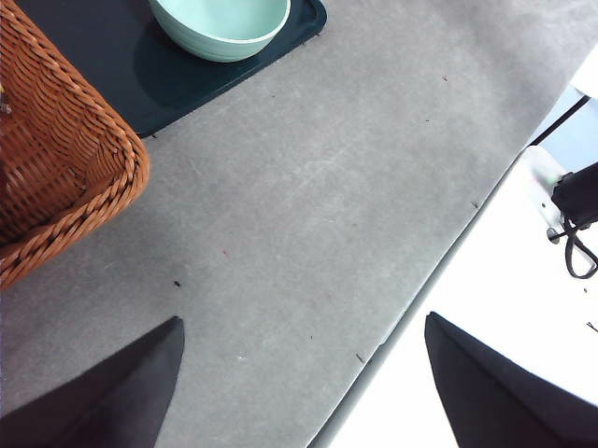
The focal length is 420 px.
| forward end effector travel left to the tray at (113, 39) | 28.1 cm. |
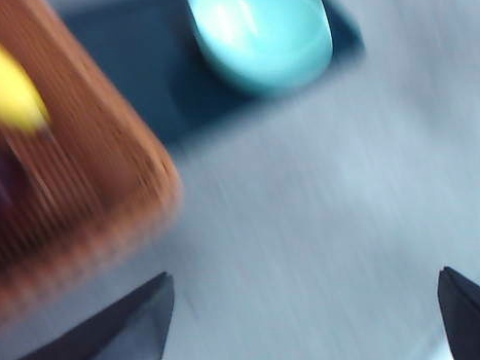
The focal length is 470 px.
| forward end effector travel left to the smooth yellow banana | 18.9 cm. |
